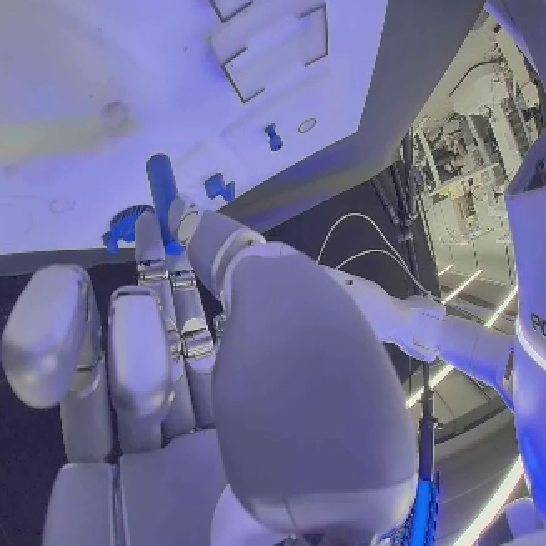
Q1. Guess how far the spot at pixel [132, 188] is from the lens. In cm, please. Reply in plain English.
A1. I'd say 19.5 cm.

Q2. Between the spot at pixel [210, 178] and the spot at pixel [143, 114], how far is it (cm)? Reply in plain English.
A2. They're about 12.1 cm apart.

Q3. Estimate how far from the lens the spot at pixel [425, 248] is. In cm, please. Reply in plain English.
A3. 137.7 cm or so.

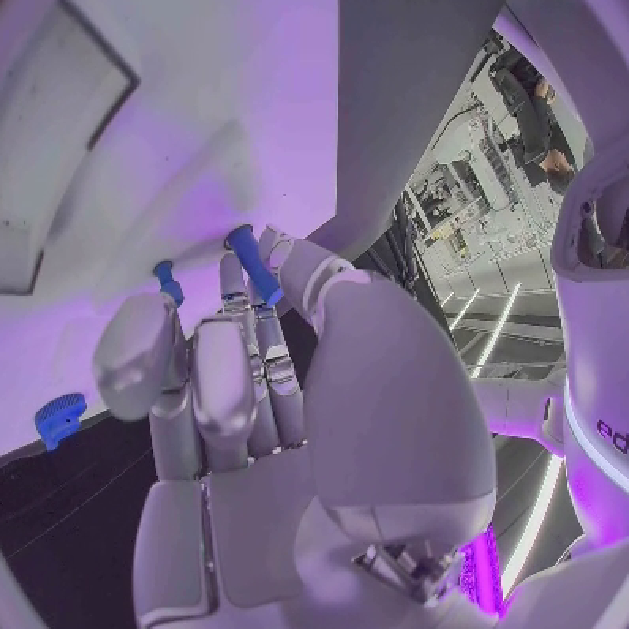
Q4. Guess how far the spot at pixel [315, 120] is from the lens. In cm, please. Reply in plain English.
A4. I'd say 9.7 cm.

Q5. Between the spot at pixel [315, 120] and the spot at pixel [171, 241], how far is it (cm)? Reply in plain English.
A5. They're about 9.1 cm apart.

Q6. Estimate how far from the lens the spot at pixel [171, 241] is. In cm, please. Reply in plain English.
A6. 9.5 cm or so.

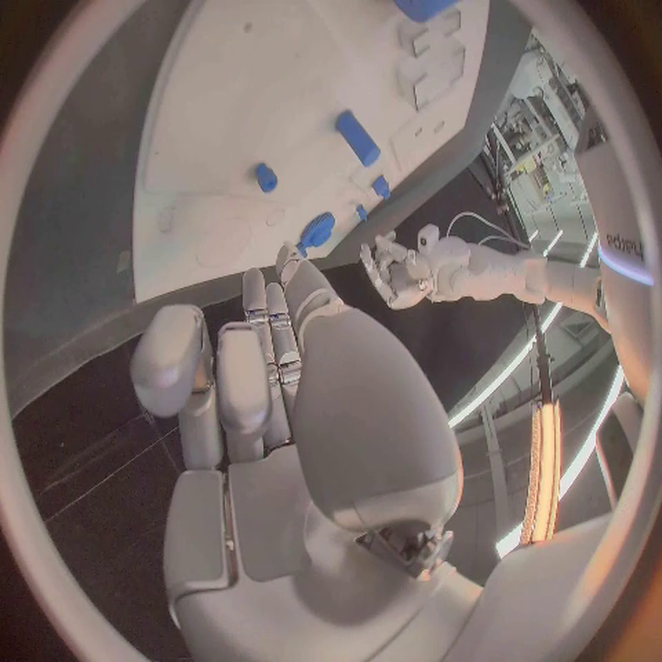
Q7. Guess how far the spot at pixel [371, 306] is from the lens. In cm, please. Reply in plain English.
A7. I'd say 96.0 cm.

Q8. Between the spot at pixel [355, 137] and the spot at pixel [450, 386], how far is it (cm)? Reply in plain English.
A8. They're about 122.2 cm apart.

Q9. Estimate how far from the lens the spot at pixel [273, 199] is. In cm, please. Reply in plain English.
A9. 16.6 cm or so.

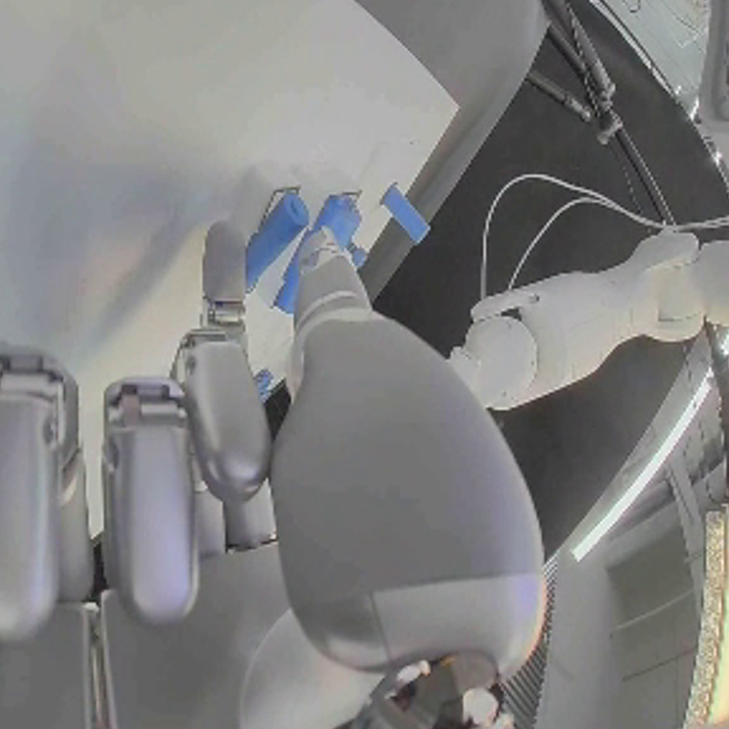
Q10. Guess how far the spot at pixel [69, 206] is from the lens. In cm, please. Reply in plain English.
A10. I'd say 6.1 cm.

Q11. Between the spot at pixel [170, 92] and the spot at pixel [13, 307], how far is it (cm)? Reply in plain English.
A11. They're about 6.7 cm apart.

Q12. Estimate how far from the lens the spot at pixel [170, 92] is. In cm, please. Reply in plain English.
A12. 6.8 cm or so.

